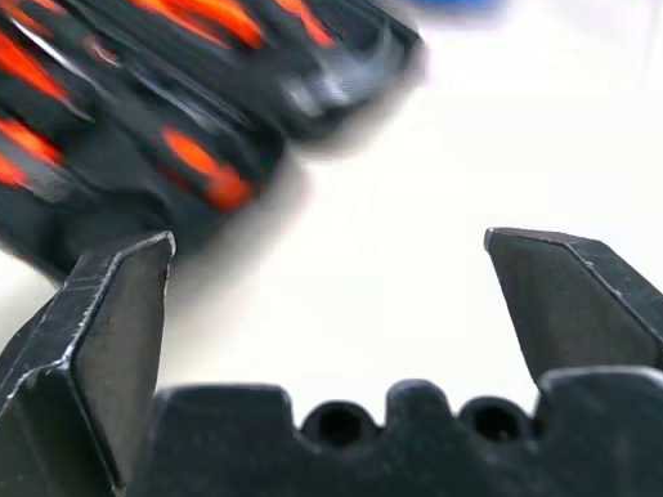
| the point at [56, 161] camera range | 8.7 inches |
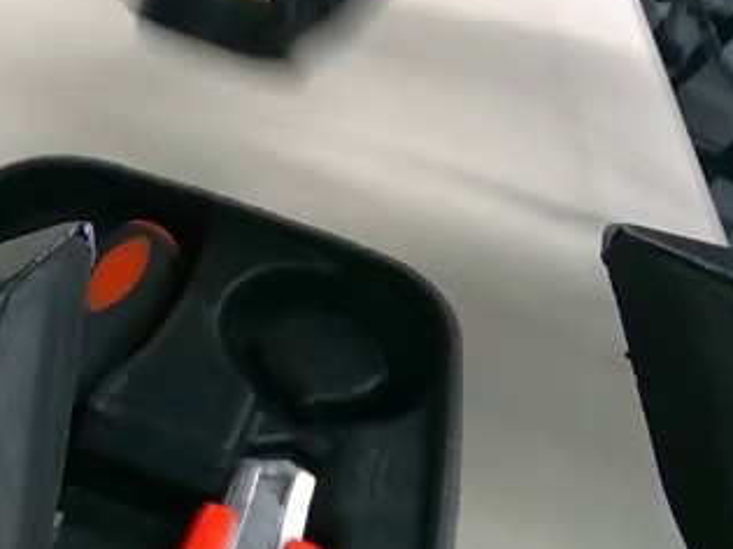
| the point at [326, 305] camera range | 10.1 inches |
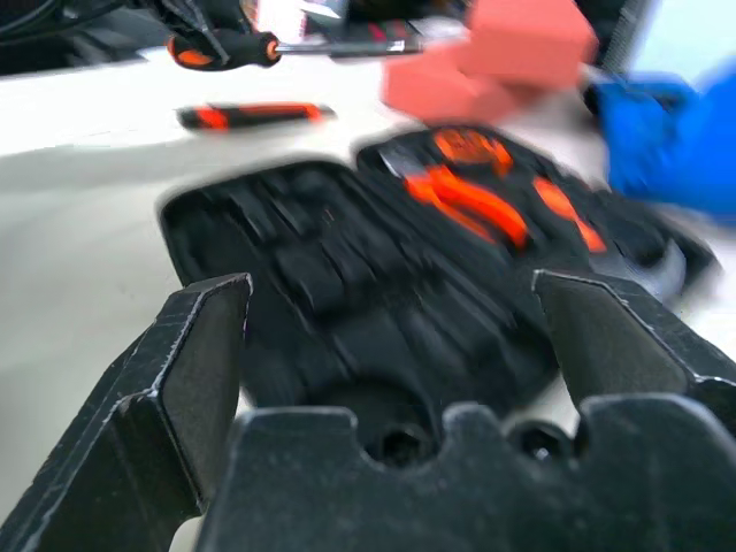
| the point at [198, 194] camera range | 11.7 inches |
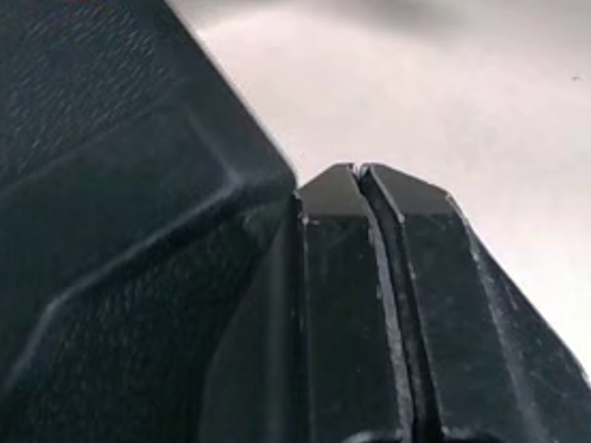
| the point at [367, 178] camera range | 3.5 inches |
